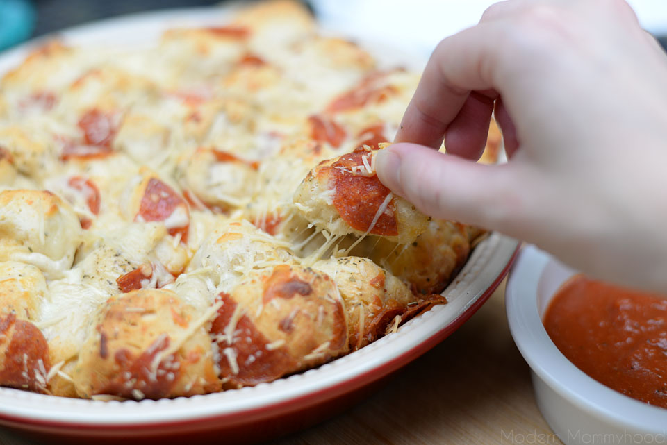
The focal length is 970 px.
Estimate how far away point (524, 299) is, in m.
0.373
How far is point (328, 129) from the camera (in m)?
0.446
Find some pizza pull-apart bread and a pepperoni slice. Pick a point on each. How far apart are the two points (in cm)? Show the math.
Pizza pull-apart bread: at (146, 349), depth ≈ 31.7 cm
Pepperoni slice: at (247, 350), depth ≈ 32.7 cm
Gap across the image ≈ 3.3 cm
Depth gap = 32.7 − 31.7 = 1.0 cm
Total distance = √(gap across the image² + depth gap²) = √(3.3² + 1.0²) = 3.4 cm
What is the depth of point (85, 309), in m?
0.345
